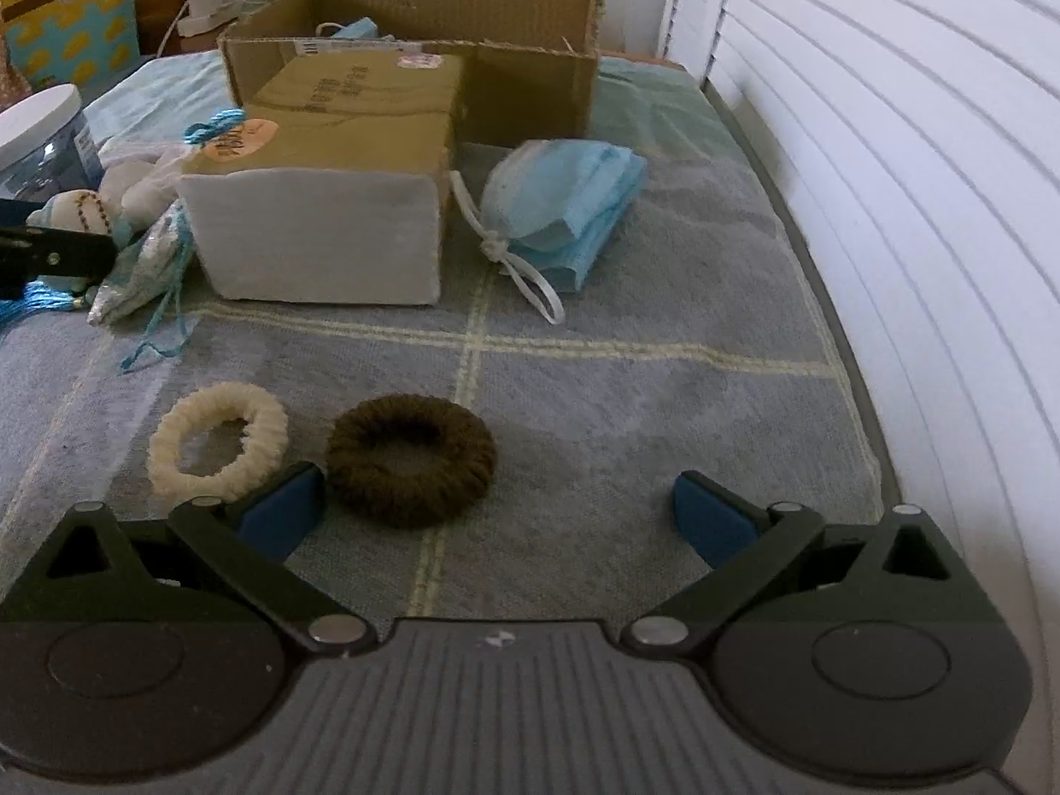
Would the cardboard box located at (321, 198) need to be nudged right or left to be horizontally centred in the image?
right

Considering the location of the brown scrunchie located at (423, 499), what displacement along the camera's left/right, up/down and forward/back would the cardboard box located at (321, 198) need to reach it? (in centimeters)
right: 3.8cm, down: 8.9cm, back: 2.9cm

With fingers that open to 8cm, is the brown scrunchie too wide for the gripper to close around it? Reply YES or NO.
NO

